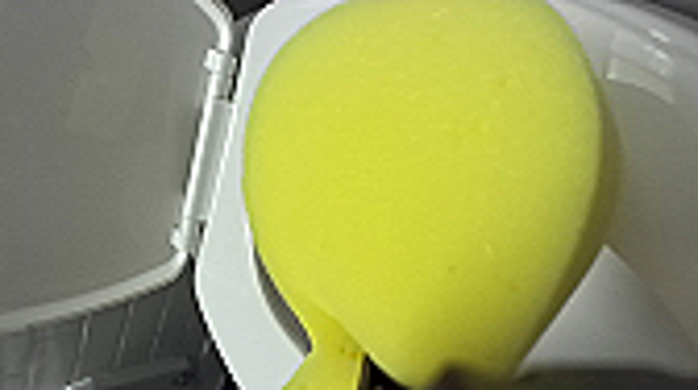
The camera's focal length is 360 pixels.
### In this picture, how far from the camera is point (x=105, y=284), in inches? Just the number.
14.8

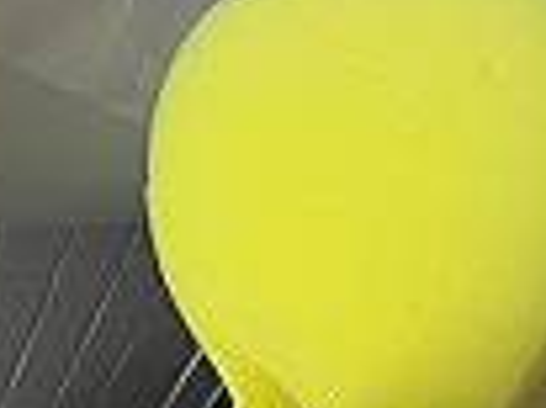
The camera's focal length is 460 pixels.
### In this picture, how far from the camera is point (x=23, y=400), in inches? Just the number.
27.2

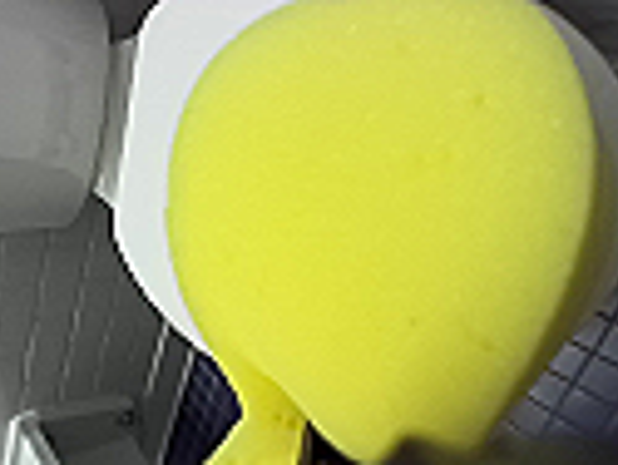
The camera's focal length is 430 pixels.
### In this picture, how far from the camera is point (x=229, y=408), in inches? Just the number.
40.7

